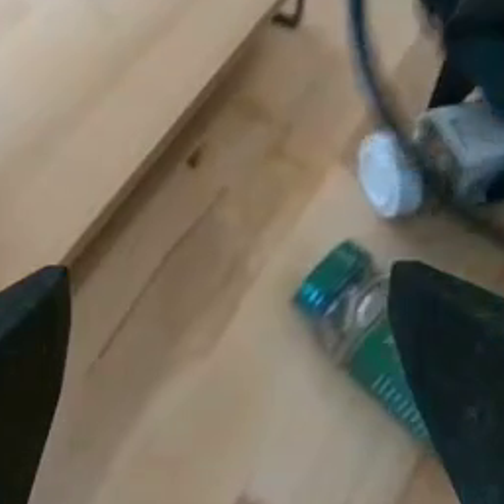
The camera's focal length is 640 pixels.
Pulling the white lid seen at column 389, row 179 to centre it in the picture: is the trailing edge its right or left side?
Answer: right
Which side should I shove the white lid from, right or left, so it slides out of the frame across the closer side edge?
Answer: left
